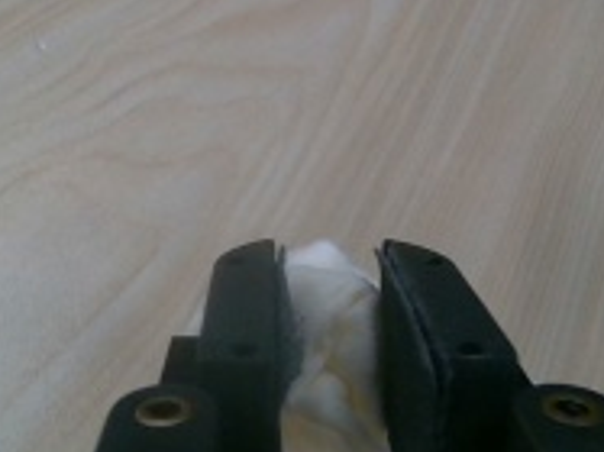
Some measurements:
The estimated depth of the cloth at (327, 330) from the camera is 99mm.
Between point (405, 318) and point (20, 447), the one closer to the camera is point (405, 318).
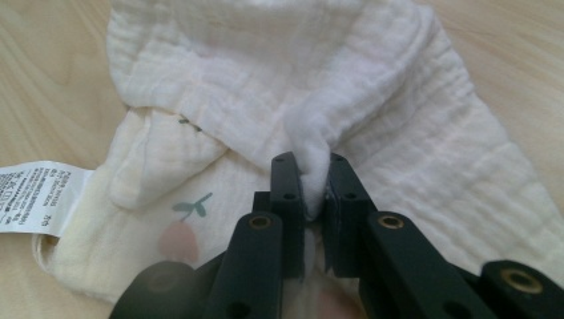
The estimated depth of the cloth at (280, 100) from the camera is 121mm.
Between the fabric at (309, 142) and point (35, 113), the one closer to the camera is the fabric at (309, 142).
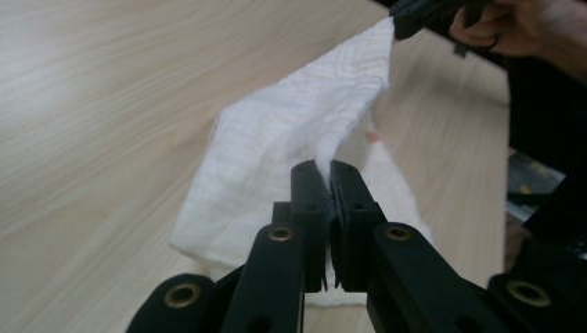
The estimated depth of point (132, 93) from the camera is 233mm.
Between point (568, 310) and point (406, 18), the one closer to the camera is point (568, 310).
